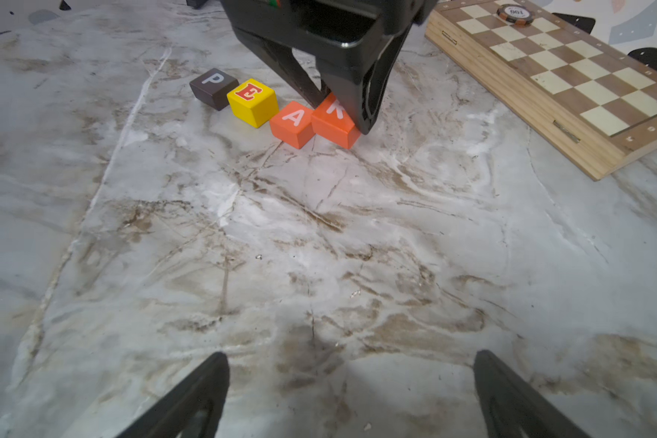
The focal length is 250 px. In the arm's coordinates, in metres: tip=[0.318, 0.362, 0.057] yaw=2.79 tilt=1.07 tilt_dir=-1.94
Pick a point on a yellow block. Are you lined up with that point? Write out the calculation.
Yellow block: at (251, 98)
Going straight down, the gripper lands at: (351, 376)
Offset right in the image: about -0.085 m
Offset up in the image: about 0.182 m
Image right, in the arm's axes = (cos(yaw), sin(yaw)) = (cos(2.79), sin(2.79)) = (-0.939, 0.344)
Image up, in the arm's axes = (-sin(yaw), cos(yaw)) = (-0.344, -0.939)
Move = offset right * image right + offset up * image up = -0.085 * (-0.939, 0.344) + 0.182 * (-0.344, -0.939) = (0.017, -0.200) m
Target = tip + move = (0.318, 0.362) + (0.017, -0.200) = (0.335, 0.162) m
Length of the move = sqrt(0.017^2 + (-0.200)^2) = 0.201 m
Lined up (within 0.02 m)? 0.201 >= 0.02, so no
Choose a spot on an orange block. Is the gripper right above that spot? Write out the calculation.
Orange block: at (333, 126)
Going straight down, the gripper lands at: (351, 376)
Offset right in the image: about -0.014 m
Offset up in the image: about 0.127 m
Image right, in the arm's axes = (cos(yaw), sin(yaw)) = (cos(2.79), sin(2.79)) = (-0.939, 0.344)
Image up, in the arm's axes = (-sin(yaw), cos(yaw)) = (-0.344, -0.939)
Move = offset right * image right + offset up * image up = -0.014 * (-0.939, 0.344) + 0.127 * (-0.344, -0.939) = (-0.031, -0.124) m
Target = tip + move = (0.318, 0.362) + (-0.031, -0.124) = (0.287, 0.238) m
Length of the move = sqrt((-0.031)^2 + (-0.124)^2) = 0.128 m
Lined up (within 0.02 m)? 0.128 >= 0.02, so no
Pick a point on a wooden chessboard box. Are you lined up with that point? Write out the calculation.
Wooden chessboard box: at (607, 109)
Going straight down, the gripper lands at: (351, 376)
Offset right in the image: about 0.201 m
Offset up in the image: about 0.170 m
Image right, in the arm's axes = (cos(yaw), sin(yaw)) = (cos(2.79), sin(2.79)) = (-0.939, 0.344)
Image up, in the arm's axes = (-sin(yaw), cos(yaw)) = (-0.344, -0.939)
Move = offset right * image right + offset up * image up = 0.201 * (-0.939, 0.344) + 0.170 * (-0.344, -0.939) = (-0.247, -0.090) m
Target = tip + move = (0.318, 0.362) + (-0.247, -0.090) = (0.071, 0.272) m
Length of the move = sqrt((-0.247)^2 + (-0.090)^2) = 0.263 m
Lined up (within 0.02 m)? 0.263 >= 0.02, so no
